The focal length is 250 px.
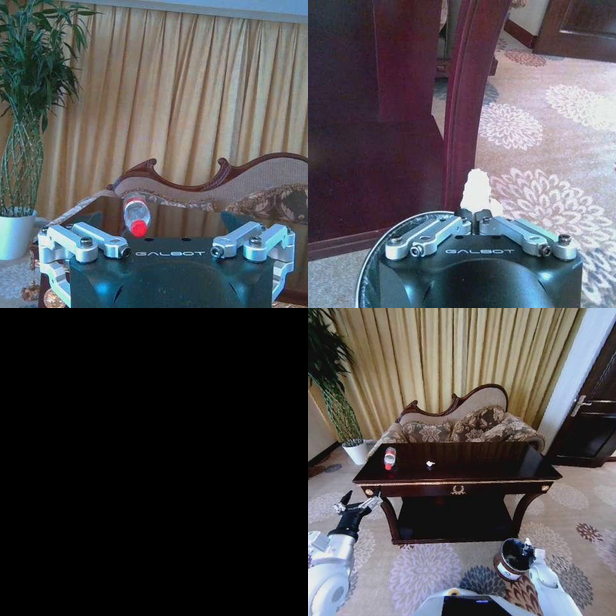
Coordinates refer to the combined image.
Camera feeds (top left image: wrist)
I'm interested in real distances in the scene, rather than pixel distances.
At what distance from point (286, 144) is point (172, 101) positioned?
1.220m

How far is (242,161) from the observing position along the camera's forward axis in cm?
252.4

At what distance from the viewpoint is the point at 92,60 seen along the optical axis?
8.431ft

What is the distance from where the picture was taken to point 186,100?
2.561 metres

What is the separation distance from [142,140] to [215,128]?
2.447ft

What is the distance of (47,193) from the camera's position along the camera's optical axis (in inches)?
102.78

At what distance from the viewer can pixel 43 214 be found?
2.622 m

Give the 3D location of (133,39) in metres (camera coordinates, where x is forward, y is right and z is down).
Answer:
(2.551, -0.203, -1.148)

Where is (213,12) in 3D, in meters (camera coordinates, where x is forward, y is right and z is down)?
(2.449, 0.572, -1.364)

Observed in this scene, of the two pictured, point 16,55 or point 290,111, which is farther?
point 290,111

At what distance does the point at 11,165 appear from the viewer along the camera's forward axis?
1.946 metres

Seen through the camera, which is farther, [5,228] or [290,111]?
[290,111]

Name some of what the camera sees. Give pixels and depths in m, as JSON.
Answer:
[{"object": "bottle", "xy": [136, 215], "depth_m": 0.569}]

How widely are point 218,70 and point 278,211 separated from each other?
1.476m

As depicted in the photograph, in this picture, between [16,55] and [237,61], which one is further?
[237,61]

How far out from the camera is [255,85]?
2.524m

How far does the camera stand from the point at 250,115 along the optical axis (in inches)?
99.88

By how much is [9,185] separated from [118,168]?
3.322ft
